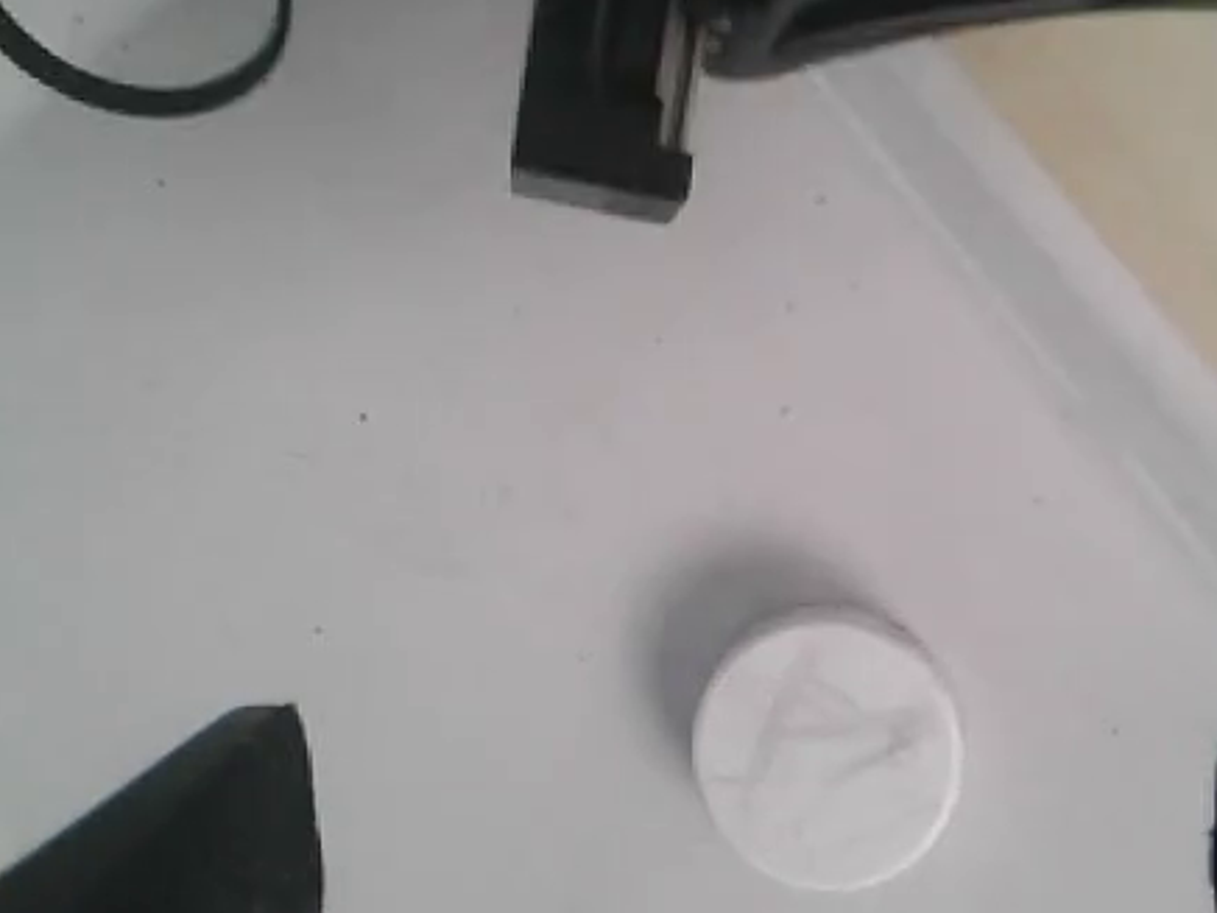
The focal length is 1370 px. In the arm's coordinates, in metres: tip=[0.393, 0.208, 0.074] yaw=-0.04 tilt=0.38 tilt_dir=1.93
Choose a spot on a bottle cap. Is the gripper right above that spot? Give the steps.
Bottle cap: pixel (824, 746)
Spot straight below the gripper: (837, 644)
Gap right in the picture ~ -0.001 m
Gap up in the picture ~ -0.016 m
Picture right, in the arm's axes = (cos(yaw), sin(yaw)) = (cos(-0.04), sin(-0.04)) = (0.999, -0.040)
Picture up, in the arm's axes = (-sin(yaw), cos(yaw)) = (0.040, 0.999)
Move = gap right * picture right + gap up * picture up = -0.001 * (0.999, -0.040) + (-0.016) * (0.040, 0.999) = (-0.002, -0.016) m
New position = tip + move = (0.393, 0.208) + (-0.002, -0.016) = (0.391, 0.192) m
Distance to move = sqrt((-0.002)**2 + (-0.016)**2) = 0.016 m
Lined up (within 0.02 m)? 0.016 < 0.02, so yes
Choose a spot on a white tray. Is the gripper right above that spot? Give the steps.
White tray: pixel (392, 498)
Spot straight below the gripper: (837, 644)
Gap right in the picture ~ -0.072 m
Gap up in the picture ~ 0.018 m
Picture right, in the arm's axes = (cos(yaw), sin(yaw)) = (cos(-0.04), sin(-0.04)) = (0.999, -0.040)
Picture up, in the arm's axes = (-sin(yaw), cos(yaw)) = (0.040, 0.999)
Move = gap right * picture right + gap up * picture up = -0.072 * (0.999, -0.040) + 0.018 * (0.040, 0.999) = (-0.071, 0.021) m
New position = tip + move = (0.393, 0.208) + (-0.071, 0.021) = (0.322, 0.229) m
Distance to move = sqrt((-0.071)**2 + 0.021**2) = 0.074 m
Lined up (within 0.02 m)? 0.074 >= 0.02, so no
